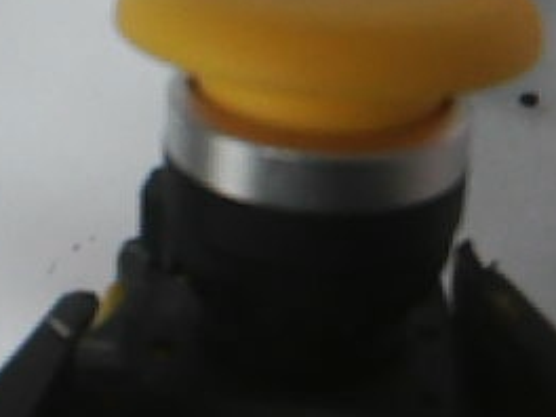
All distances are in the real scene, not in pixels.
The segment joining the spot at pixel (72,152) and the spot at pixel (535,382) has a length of 111 millimetres.
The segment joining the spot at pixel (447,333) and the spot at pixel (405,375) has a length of 6 millimetres.
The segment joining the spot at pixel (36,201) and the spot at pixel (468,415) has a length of 118 millimetres.
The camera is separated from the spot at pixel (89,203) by 185 millimetres.
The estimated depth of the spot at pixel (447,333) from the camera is 100 millimetres.
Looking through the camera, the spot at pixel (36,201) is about 187 millimetres away.
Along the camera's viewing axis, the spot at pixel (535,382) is 91 millimetres out.
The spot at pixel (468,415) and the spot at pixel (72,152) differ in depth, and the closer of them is the spot at pixel (468,415).
